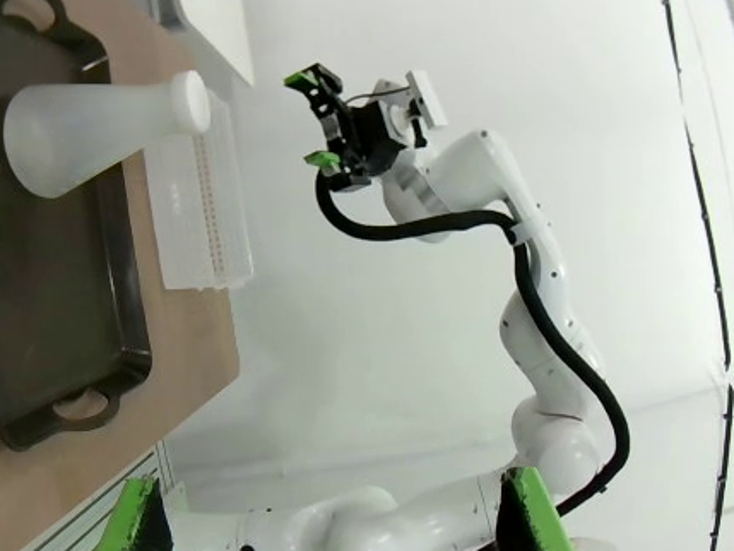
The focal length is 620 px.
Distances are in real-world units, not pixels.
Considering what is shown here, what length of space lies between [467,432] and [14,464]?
160.4cm

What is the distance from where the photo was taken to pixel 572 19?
5.260ft

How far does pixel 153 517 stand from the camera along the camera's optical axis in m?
0.12

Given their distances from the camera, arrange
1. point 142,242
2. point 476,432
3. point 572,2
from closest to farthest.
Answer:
point 142,242 < point 572,2 < point 476,432

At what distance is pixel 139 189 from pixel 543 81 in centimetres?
126.0

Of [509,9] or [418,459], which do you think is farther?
[418,459]

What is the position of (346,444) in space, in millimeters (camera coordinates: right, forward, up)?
(-60, 1892, -525)

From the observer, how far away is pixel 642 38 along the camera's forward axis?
160.5cm

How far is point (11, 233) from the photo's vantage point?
45.6cm

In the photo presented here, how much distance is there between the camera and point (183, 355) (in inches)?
31.89

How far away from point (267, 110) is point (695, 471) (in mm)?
1729

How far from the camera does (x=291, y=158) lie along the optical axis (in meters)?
1.71

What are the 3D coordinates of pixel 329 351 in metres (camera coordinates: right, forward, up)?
(-0.110, 1.834, -0.226)

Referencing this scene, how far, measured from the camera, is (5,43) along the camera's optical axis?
470mm

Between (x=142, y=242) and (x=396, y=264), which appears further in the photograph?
(x=396, y=264)

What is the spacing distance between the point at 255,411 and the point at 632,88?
1.48 metres

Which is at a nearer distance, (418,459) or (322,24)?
(322,24)

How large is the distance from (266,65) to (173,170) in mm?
981

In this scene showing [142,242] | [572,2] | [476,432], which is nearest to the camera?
[142,242]

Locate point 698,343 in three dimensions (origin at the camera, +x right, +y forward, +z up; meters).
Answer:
(1.021, 1.714, -0.196)

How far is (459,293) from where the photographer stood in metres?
1.78

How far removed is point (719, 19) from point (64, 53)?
6.065 feet

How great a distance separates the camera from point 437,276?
5.830ft
